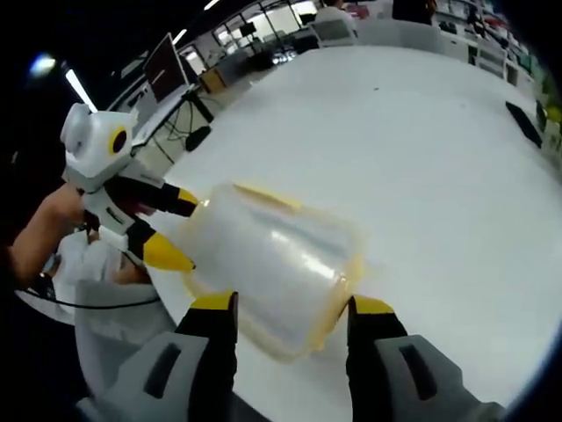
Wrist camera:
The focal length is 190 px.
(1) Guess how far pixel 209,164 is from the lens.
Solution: 0.380 m.
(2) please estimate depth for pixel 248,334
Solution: 0.164 m.
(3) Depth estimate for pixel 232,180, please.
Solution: 0.313 m.
